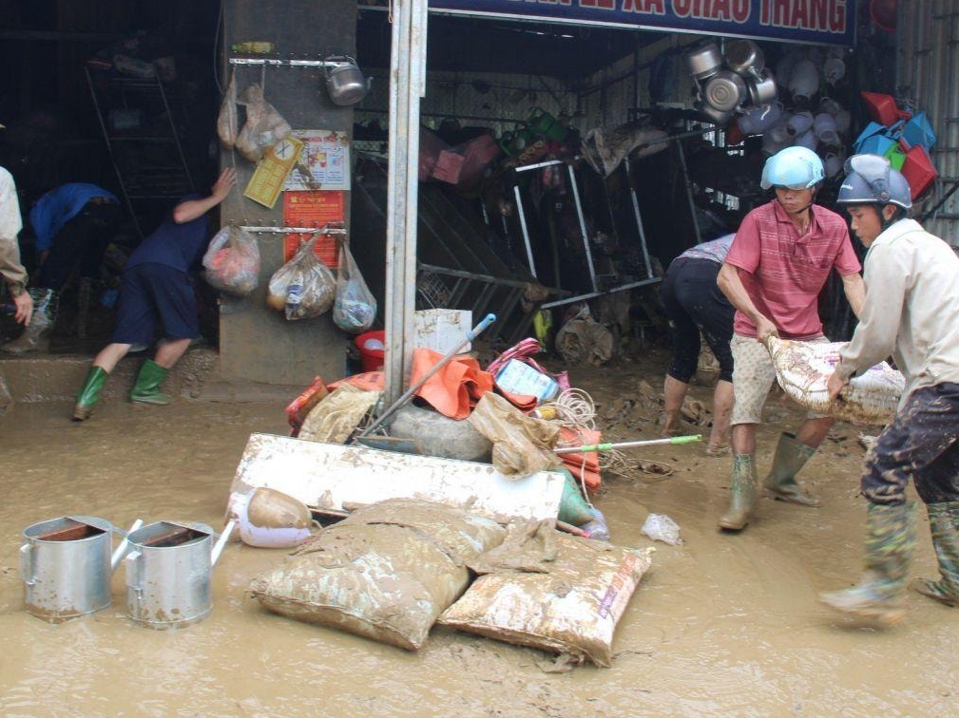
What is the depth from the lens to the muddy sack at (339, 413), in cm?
536.3
